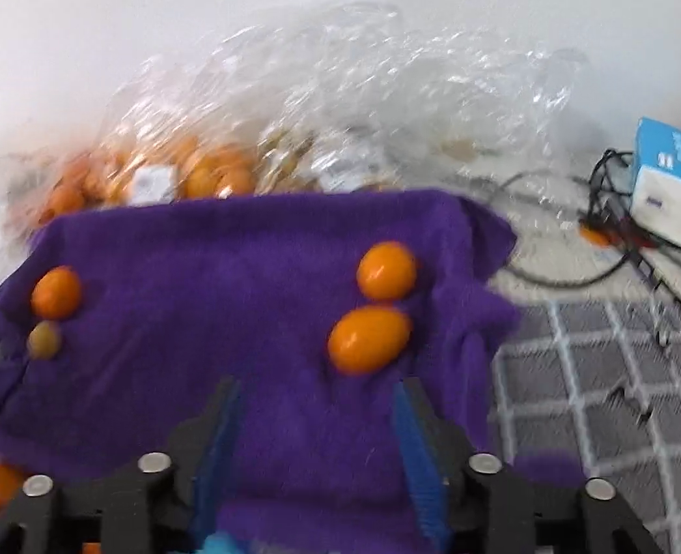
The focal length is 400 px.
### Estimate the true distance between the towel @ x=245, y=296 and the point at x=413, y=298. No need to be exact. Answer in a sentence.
The direct distance between the towel @ x=245, y=296 and the point at x=413, y=298 works out to 4 inches.

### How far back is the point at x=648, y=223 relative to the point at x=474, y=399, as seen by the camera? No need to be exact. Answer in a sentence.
Subtracting the depth of the point at x=474, y=399 from that of the point at x=648, y=223 gives 4 inches.

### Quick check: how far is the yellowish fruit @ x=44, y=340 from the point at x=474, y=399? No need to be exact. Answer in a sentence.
The yellowish fruit @ x=44, y=340 and the point at x=474, y=399 sit about 10 inches from each other.

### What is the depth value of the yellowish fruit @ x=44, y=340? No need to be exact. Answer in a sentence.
The camera sees the yellowish fruit @ x=44, y=340 at a depth of 9 inches.

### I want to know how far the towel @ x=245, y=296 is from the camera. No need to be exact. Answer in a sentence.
In camera coordinates, the towel @ x=245, y=296 has a depth of 10 inches.

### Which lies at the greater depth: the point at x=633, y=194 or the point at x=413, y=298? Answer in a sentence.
Looking at the point at x=633, y=194 and the point at x=413, y=298, the one further back is the point at x=633, y=194.

